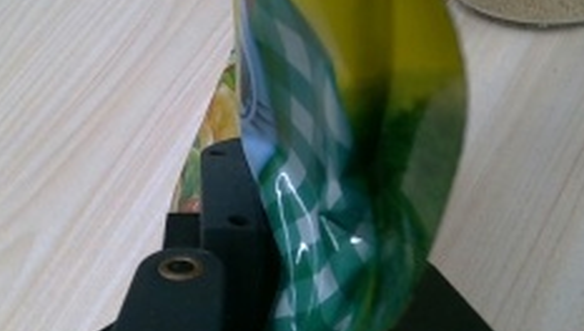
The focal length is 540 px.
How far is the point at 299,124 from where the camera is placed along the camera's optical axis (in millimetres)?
67

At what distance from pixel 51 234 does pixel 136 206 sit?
3.7 centimetres

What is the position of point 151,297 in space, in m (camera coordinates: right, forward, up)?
(-0.018, 0.068, -0.017)

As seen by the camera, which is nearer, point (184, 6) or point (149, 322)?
point (149, 322)

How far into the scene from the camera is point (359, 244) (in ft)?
0.204

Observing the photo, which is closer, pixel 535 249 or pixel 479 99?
pixel 535 249

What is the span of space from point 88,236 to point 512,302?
5.63 inches

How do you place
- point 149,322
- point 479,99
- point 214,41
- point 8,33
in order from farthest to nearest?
point 8,33, point 214,41, point 479,99, point 149,322

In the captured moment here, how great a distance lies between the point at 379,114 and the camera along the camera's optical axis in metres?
0.058

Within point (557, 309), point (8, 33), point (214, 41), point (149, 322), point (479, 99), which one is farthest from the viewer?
point (8, 33)

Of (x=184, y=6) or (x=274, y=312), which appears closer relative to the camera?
(x=274, y=312)

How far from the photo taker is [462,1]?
0.703 feet

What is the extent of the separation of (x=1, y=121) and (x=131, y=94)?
7.0cm

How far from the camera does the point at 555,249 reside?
0.160 m

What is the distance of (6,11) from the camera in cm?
29.8

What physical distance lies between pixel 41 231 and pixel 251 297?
0.513 feet

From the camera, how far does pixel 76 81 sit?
249mm

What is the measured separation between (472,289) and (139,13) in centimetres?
19.8

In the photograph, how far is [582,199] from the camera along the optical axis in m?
0.166

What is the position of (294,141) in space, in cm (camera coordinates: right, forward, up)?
(0.0, 7.0, 0.3)

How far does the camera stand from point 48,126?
23.5 cm

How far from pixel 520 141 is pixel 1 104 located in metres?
0.227

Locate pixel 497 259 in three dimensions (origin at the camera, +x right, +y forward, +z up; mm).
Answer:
(57, 161, -27)
